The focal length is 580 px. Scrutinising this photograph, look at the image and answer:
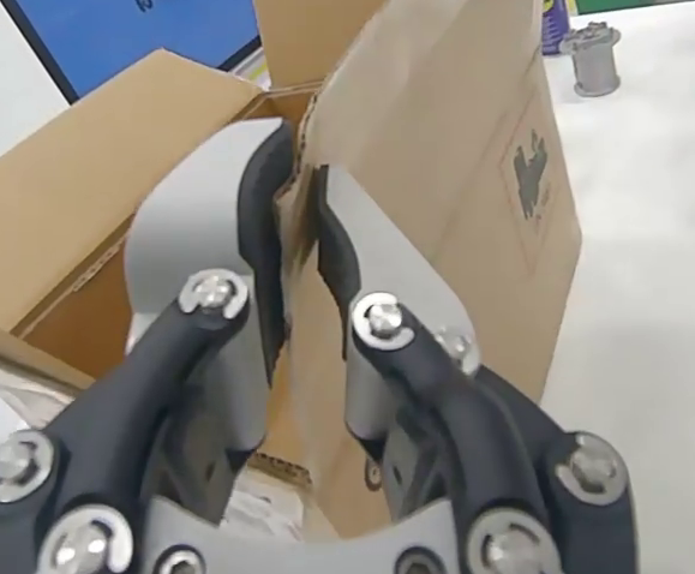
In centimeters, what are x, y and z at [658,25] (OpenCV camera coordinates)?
(36.2, -29.8, 63.8)

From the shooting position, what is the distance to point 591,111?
57.8 cm

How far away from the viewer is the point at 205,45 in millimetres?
2803

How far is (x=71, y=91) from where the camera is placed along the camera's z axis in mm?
2323

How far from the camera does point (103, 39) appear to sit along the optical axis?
237.7cm

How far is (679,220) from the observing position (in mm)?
446

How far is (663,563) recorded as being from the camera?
0.306 metres

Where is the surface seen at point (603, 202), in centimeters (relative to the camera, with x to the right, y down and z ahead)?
(21.2, -7.0, 48.6)

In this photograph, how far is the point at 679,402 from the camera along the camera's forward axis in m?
0.358

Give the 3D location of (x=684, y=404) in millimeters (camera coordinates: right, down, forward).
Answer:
(192, 66, 355)

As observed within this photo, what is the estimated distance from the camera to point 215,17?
2.804 m

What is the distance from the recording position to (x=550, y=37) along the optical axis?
2.154 ft
